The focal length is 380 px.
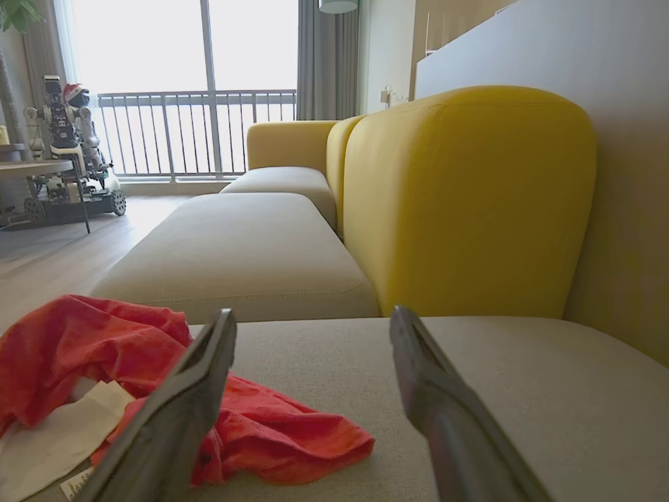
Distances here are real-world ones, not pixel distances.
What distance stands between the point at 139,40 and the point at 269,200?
2.673m

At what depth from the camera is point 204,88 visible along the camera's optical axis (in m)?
3.140

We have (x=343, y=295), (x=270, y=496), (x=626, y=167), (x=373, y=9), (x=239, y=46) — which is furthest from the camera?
(x=239, y=46)

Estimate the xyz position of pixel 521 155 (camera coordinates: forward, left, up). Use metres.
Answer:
(0.549, -0.259, 0.132)

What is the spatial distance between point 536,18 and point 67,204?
2632 millimetres

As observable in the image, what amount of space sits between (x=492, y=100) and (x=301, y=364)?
0.444m

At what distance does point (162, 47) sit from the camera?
9.973 feet

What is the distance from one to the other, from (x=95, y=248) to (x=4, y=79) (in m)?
1.570

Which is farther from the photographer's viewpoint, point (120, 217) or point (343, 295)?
point (120, 217)

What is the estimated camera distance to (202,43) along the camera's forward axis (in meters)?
3.049

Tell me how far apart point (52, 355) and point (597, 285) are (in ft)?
2.173

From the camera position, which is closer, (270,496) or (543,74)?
(270,496)

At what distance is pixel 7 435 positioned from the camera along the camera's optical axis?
27.3 cm

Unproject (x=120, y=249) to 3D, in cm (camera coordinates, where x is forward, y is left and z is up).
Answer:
(188.3, 110.0, 1.0)

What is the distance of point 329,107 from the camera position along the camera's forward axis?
307.5 centimetres

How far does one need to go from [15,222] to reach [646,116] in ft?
9.570

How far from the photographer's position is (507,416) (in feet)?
1.090

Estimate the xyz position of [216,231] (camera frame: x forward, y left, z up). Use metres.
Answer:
(0.965, 0.303, 0.049)

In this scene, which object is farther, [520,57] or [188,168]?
[188,168]

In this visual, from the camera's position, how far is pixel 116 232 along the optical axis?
7.106ft

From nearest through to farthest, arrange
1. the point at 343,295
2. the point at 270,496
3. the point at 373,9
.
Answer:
the point at 270,496
the point at 343,295
the point at 373,9

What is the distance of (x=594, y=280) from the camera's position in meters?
0.572

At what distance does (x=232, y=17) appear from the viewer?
301.8 cm
